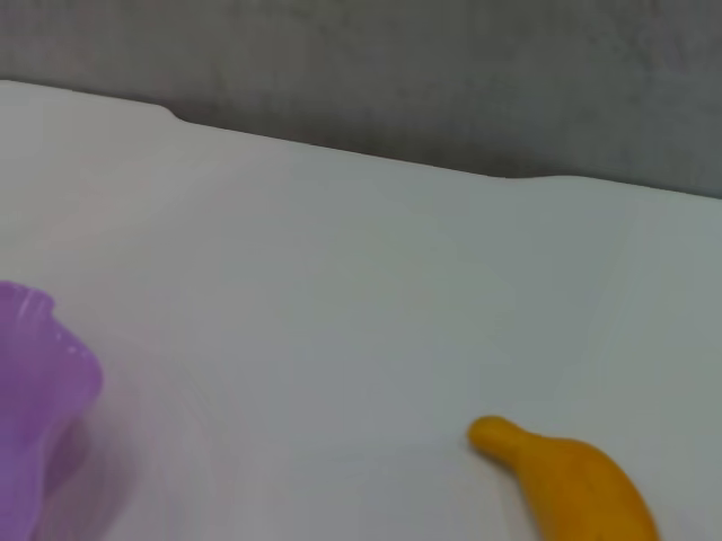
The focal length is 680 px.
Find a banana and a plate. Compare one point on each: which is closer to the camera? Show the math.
Banana: at (570, 479), depth ~ 26.0 cm
Plate: at (40, 382), depth ~ 29.9 cm
Comparison: 26.0 < 29.9
Closer to the camera: banana
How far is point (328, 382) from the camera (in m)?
0.347
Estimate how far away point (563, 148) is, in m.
0.530
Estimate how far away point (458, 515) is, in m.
0.280
